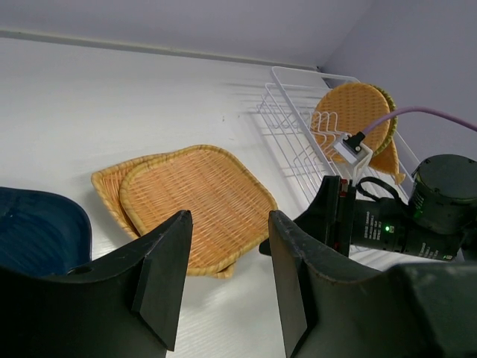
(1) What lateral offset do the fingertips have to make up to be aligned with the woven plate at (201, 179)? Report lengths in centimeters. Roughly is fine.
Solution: Left by 5 centimeters
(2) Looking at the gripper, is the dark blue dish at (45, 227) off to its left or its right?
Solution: Left
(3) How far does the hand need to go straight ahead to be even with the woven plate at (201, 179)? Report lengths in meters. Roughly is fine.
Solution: Approx. 0.20 meters
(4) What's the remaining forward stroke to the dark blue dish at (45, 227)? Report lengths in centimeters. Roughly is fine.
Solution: Approx. 9 centimeters
